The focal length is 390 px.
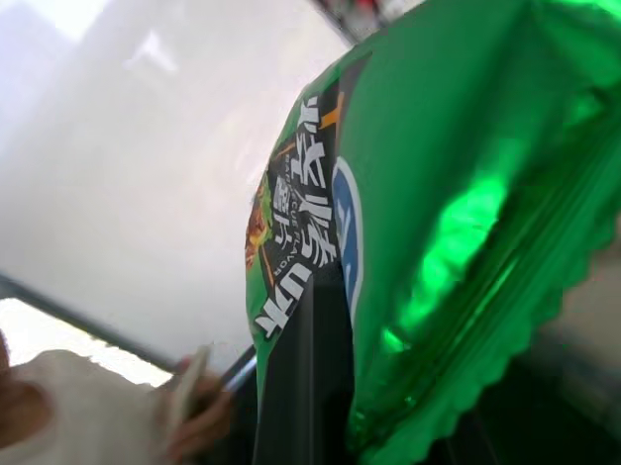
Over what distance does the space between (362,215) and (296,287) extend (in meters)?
0.055

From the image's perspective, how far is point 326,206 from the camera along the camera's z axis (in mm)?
109

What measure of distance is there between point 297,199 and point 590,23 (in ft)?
0.290

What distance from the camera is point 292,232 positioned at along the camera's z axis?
12.7cm

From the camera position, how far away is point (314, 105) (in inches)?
4.91

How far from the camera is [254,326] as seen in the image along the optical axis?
0.139 metres

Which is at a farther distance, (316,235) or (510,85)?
(316,235)

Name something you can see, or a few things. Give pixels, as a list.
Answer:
- bag [439, 195]

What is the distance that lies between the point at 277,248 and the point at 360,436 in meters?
0.081

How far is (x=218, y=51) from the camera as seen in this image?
0.812 m

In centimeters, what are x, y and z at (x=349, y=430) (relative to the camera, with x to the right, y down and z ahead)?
(0.6, 3.2, 6.2)

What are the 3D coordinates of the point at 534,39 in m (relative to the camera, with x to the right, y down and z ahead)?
(0.032, -0.028, 0.056)

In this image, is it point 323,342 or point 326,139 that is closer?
point 323,342

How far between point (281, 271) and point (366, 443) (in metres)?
0.074

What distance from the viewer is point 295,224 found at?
12.7 cm

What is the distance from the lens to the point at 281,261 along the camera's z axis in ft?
0.430

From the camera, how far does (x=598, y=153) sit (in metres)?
0.051
